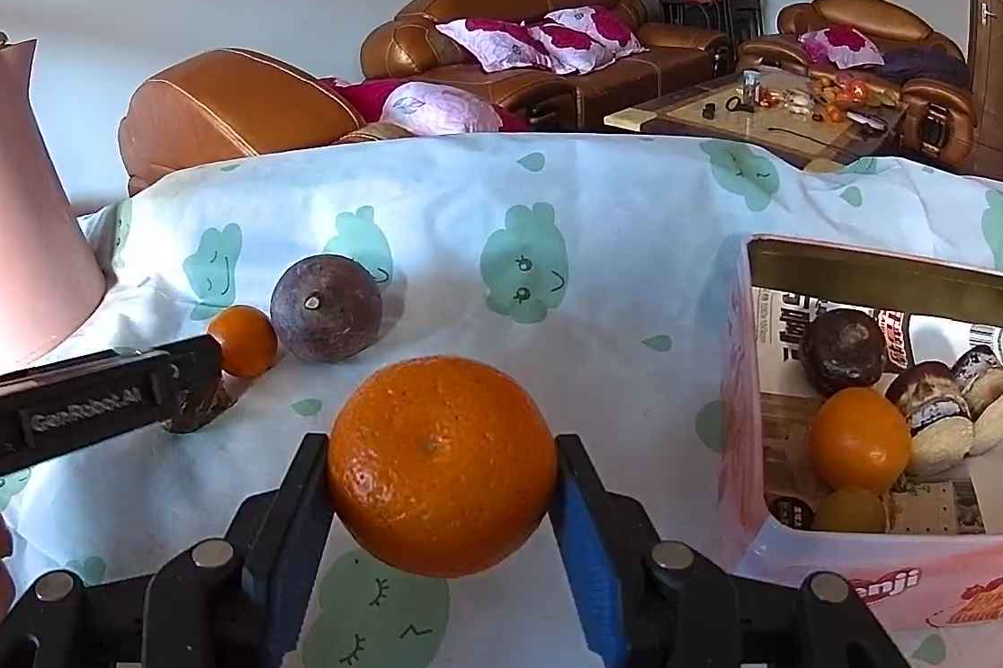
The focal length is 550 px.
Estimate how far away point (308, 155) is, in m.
0.33
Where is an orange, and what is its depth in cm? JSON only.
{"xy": [443, 455], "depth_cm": 9.5}
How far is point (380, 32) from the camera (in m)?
2.42
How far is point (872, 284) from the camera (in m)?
0.20
